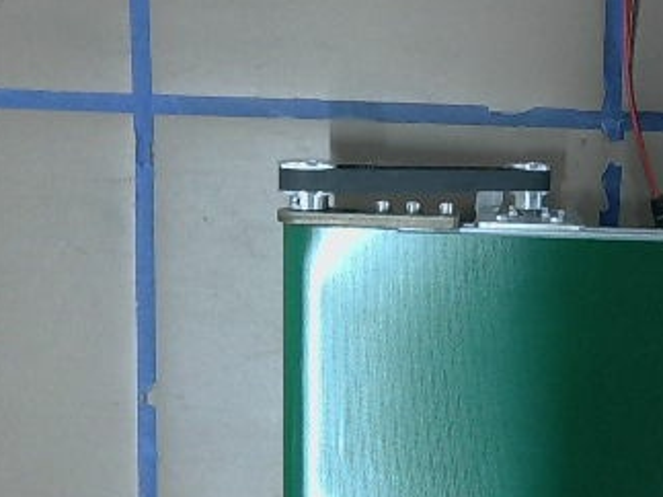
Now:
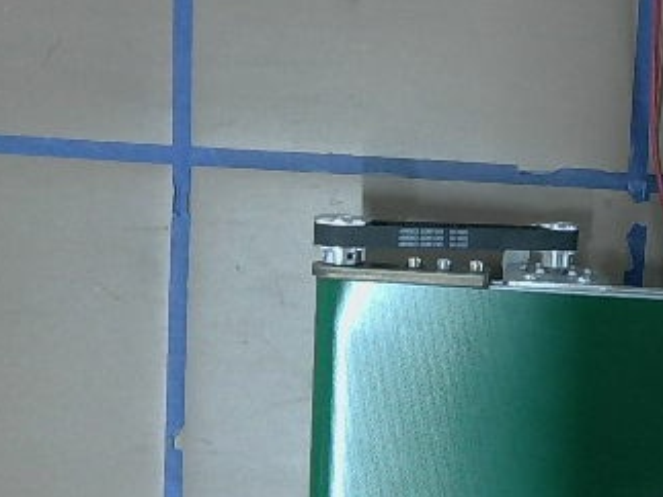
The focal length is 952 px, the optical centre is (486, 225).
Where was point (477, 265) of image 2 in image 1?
[447, 208]
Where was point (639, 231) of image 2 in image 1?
[614, 170]
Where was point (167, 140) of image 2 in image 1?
[126, 88]
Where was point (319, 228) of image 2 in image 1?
[284, 173]
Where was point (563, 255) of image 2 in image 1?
[536, 196]
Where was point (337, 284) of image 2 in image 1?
[305, 231]
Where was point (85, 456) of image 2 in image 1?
[56, 415]
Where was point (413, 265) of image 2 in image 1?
[381, 209]
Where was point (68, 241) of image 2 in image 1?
[29, 195]
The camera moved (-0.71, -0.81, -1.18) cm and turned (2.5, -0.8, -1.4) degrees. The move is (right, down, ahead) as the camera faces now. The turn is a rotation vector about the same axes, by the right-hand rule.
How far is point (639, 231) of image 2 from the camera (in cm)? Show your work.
In image 1: (614, 170)
Lens distortion: small
With the camera's turn undone = (614, 170) rotated by (-2.5, 0.8, 1.4) degrees = (628, 215)
Shift in y = 215 − 231 = -16 px
Pixels from centre = 215 − 225 = -10 px
Depth = (focal length × move down − pixels from centre × move ahead) ÷ shift = (952 × (-0.81) − (-10) × (-1.18)) ÷ (-16) = (-771.12 − 11.8) ÷ (-16) = -782.92 ÷ (-16) = 48.9 cm
